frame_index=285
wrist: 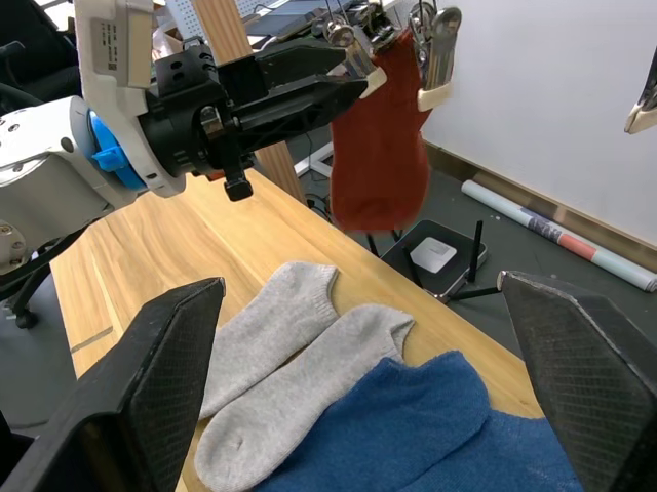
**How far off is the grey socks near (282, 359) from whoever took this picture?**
The camera is 34.7 cm from the grey socks near (282, 359).

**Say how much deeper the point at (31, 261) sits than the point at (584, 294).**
13.1 cm farther.

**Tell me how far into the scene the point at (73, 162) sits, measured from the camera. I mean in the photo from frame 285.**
Its depth is about 19.5 cm.

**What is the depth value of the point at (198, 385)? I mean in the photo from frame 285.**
Its depth is about 8.5 cm.

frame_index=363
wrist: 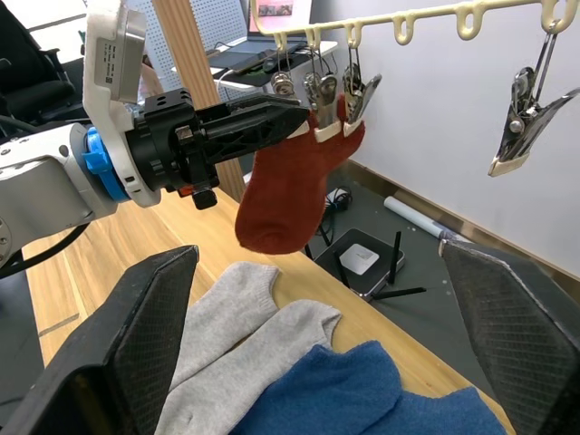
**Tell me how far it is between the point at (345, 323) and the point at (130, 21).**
Roughly 30.2 cm in a straight line.

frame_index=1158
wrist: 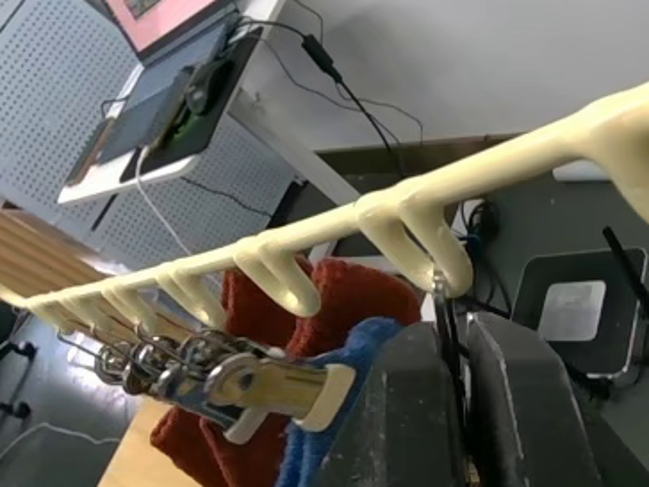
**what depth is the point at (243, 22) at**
That's 130.8 cm.

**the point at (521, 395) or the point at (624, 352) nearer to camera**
The closer one is the point at (521, 395).

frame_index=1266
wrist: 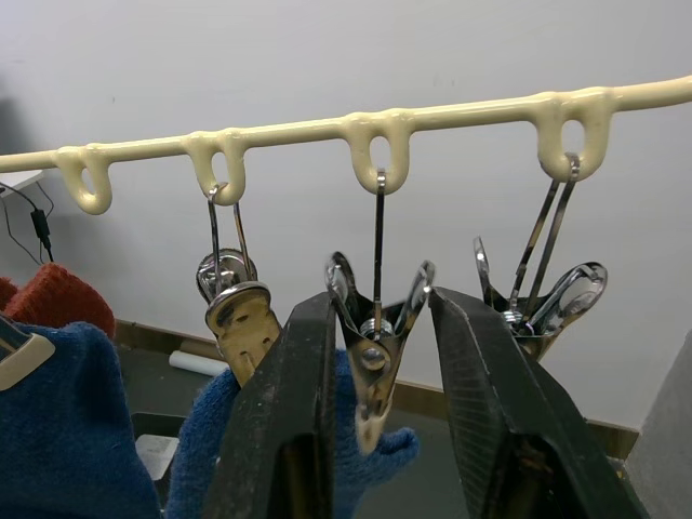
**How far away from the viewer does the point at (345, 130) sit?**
The depth is 12.3 cm.

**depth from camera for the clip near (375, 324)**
That's 11.1 cm.

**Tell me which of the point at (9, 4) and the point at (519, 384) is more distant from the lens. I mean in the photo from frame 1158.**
the point at (9, 4)

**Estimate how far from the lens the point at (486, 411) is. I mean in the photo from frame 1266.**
6.8 cm or so.

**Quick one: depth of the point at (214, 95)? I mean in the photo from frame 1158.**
Around 117.0 cm.

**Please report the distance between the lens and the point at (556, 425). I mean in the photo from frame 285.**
It's about 8.0 cm away.

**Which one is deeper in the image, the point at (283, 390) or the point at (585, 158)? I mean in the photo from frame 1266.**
The point at (585, 158) is farther.

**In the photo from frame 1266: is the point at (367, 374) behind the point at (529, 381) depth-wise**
yes

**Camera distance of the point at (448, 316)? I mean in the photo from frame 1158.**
Close to 9.5 cm.

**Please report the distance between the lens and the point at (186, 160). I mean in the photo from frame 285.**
Approximately 20.9 cm.

